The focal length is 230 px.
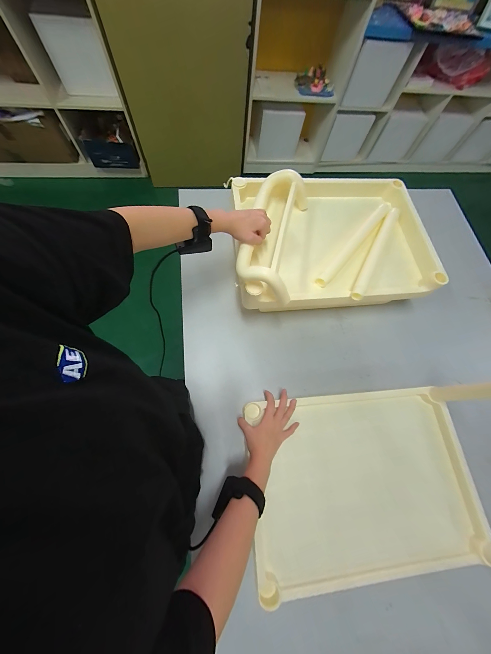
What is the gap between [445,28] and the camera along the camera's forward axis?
1.165 meters

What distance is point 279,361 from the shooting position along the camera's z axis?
1.891 feet

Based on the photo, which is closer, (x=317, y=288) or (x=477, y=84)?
(x=317, y=288)

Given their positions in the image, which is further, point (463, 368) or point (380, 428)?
point (463, 368)

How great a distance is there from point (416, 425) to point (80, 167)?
2257mm

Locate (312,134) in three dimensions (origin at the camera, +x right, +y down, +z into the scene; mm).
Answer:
(525, -1505, 1767)

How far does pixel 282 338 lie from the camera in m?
0.591

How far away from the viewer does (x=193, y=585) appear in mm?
261

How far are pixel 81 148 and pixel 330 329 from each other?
1911 millimetres

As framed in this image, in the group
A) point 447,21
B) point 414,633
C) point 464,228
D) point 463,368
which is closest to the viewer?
point 414,633

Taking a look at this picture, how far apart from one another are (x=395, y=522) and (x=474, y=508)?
178mm

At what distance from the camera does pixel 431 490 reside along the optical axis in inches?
18.99

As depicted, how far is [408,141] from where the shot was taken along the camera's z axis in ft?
5.624

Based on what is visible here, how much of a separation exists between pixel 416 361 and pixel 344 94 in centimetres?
174.4

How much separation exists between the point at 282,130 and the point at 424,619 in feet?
7.547

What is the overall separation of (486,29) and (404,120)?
44.5cm

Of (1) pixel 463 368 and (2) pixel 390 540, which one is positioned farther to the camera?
(1) pixel 463 368

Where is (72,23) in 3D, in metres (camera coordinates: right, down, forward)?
(-0.816, -1.429, 1.066)

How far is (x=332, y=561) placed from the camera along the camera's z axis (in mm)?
429

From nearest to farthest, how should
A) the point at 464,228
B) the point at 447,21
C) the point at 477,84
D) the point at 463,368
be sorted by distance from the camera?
the point at 463,368 < the point at 464,228 < the point at 447,21 < the point at 477,84

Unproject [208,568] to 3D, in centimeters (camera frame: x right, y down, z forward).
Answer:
(-4.5, 29.4, 27.6)

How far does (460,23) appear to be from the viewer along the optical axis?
117.3 cm

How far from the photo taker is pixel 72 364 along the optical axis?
0.180 meters
